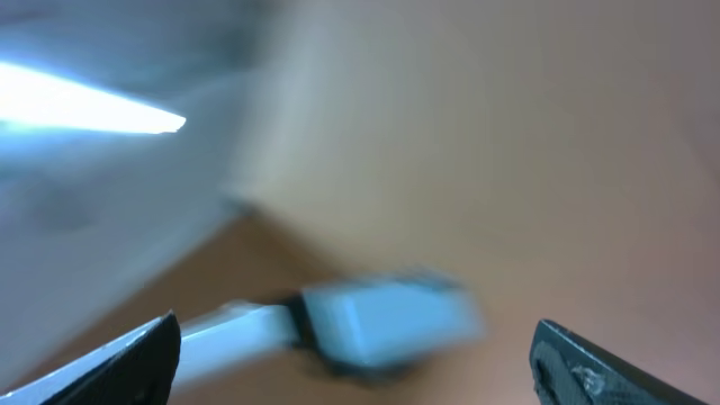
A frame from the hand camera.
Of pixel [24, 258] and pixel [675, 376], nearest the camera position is pixel [675, 376].
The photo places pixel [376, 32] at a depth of 659 mm.
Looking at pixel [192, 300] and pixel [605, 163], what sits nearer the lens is pixel [605, 163].
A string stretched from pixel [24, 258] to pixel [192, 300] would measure 361 mm.
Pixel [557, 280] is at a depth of 671 mm.
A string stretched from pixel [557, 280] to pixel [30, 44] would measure 1029 mm.
